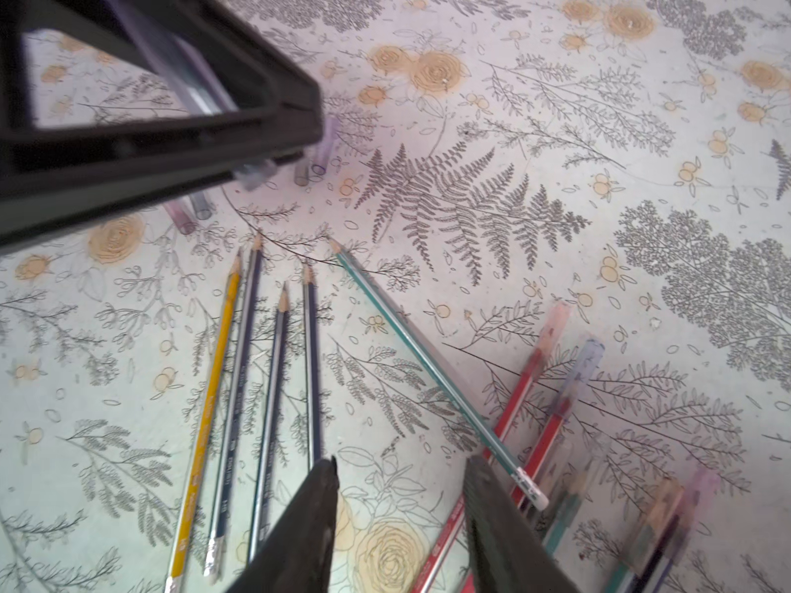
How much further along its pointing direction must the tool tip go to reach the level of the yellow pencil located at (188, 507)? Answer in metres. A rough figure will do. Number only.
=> 0.04
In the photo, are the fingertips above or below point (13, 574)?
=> Above.
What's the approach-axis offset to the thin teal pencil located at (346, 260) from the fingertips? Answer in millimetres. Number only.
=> 141
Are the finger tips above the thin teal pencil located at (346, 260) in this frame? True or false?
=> False.
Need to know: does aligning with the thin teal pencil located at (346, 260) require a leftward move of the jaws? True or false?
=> True.
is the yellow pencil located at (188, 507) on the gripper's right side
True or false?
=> False.
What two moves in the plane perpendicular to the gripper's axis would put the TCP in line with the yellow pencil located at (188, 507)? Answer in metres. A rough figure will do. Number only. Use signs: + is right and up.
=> (-0.11, -0.08)
